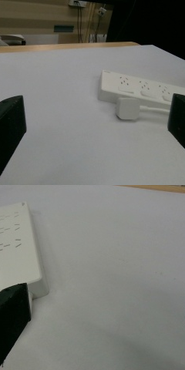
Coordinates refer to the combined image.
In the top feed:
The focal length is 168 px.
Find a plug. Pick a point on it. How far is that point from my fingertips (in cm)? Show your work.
Where the fingertips would meet: at (93, 103), depth ≈ 11.4 cm
Plug: at (127, 108), depth ≈ 27.8 cm
Forward = object depth - fingertip depth = 27.8 - 11.4 = 16.4 cm
Right of the fingertips ≈ 7.0 cm
Down from the fingertips ≈ 1.9 cm
Total distance = √(forward² + right² + down²) = √(16.4² + 7.0² + 1.9²) = 17.9 cm
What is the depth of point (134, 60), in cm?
53.9
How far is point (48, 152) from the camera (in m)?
0.210
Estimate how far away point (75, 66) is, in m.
0.428
